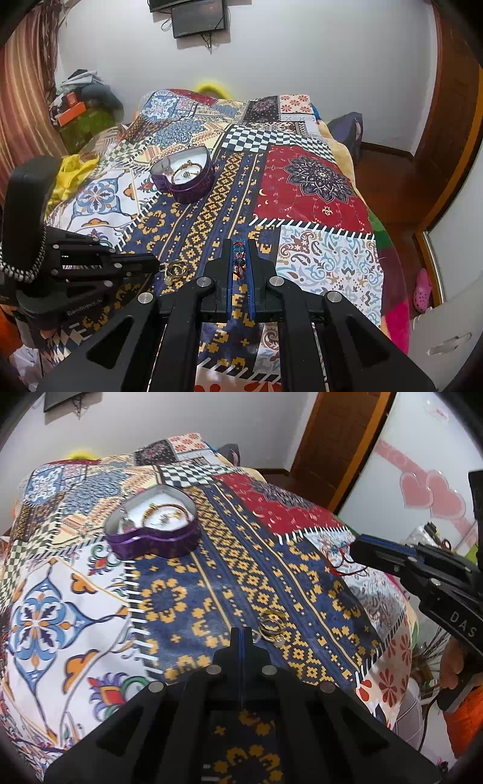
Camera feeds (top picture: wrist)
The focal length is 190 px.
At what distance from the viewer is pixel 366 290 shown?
0.434 ft

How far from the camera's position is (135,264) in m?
0.152

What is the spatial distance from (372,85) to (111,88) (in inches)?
91.14

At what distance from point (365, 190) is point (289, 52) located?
1.128m

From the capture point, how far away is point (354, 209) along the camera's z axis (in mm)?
212

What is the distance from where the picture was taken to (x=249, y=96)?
1.296 meters

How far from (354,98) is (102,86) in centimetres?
217.5

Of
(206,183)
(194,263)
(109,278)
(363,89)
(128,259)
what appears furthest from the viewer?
(363,89)

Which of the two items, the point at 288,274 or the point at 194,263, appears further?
the point at 194,263

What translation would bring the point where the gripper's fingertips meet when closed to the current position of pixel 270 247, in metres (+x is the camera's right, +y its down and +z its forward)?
(0.033, 0.011, 0.049)

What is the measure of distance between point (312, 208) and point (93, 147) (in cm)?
129.0

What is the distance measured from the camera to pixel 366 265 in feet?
0.492

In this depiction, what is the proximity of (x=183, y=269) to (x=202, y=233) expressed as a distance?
1.84 inches

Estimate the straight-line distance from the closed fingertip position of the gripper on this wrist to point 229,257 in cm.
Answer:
3.1

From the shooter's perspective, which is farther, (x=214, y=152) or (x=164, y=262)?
(x=214, y=152)

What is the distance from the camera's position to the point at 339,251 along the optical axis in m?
0.169

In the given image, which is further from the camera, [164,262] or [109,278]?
[164,262]

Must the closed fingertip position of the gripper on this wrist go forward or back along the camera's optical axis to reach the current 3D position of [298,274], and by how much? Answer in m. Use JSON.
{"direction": "forward", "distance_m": 0.023}

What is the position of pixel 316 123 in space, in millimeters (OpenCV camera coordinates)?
(286, -271, 579)

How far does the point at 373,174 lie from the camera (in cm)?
119.3

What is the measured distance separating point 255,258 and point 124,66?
1.857 meters

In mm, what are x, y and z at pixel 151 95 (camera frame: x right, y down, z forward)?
(-344, -428, 623)

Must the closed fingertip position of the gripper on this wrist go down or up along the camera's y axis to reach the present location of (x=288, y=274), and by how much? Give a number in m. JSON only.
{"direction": "down", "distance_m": 0.031}

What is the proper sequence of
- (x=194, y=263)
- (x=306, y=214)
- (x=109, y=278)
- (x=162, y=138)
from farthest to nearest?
(x=162, y=138), (x=306, y=214), (x=194, y=263), (x=109, y=278)

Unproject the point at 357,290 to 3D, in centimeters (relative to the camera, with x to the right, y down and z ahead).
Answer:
(11.5, 8.6, 13.3)

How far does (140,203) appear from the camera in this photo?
26.3 centimetres

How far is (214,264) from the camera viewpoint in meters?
0.093
